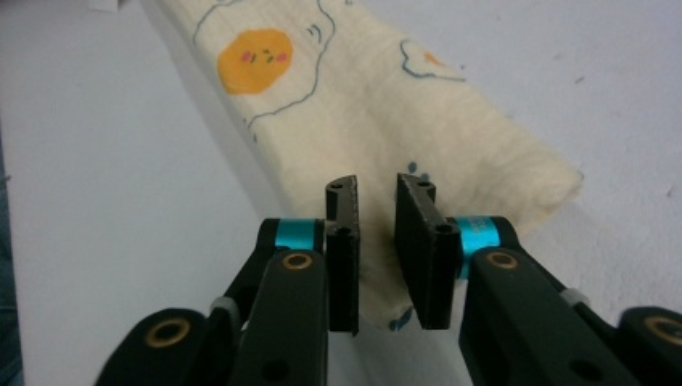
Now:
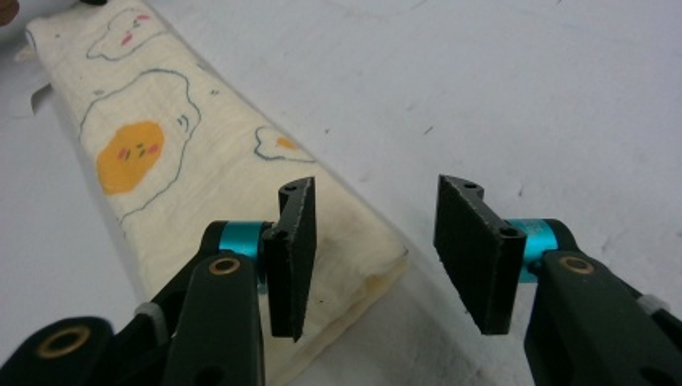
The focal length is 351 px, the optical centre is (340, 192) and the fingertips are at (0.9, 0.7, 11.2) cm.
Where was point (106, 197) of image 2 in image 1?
[230, 96]
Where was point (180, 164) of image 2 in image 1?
[317, 78]
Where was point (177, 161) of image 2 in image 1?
[312, 74]
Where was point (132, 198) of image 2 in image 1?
[262, 101]
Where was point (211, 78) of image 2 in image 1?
out of view
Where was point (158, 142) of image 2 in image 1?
[286, 51]
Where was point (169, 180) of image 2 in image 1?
[305, 92]
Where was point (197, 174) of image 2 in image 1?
[338, 91]
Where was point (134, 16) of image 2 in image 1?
out of view
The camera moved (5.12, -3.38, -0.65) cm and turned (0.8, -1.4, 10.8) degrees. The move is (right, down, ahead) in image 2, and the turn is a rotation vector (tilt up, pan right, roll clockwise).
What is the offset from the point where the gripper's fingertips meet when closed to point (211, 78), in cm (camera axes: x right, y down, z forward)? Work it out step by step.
Match in image 1: out of view, so can't triangulate
Depth by eye ≈ 18.2 cm
Right of the camera = (x - centre x) * depth / focal length = (211 - 340) * 18.2 / 351 = -6.7 cm
Down from the camera = (y - centre y) * depth / focal length = (78 - 192) * 18.2 / 351 = -5.9 cm
Offset = (right, down, depth) - fingertips = (-6.7, -5.9, 18.2) - (0.9, 0.7, 11.2) = (-7.6, -6.6, 7.0) cm
Would closing now pinch that exact spot? no
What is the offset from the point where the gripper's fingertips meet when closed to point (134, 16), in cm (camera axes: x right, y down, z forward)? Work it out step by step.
Match in image 1: out of view, so can't triangulate
Depth by eye ≈ 23.5 cm
Right of the camera ≈ -14.0 cm
Down from the camera ≈ -11.9 cm
Offset = (right, down, depth) - fingertips = (-14.0, -11.9, 23.5) - (0.9, 0.7, 11.2) = (-14.9, -12.6, 12.3) cm
Would closing now pinch that exact spot? no
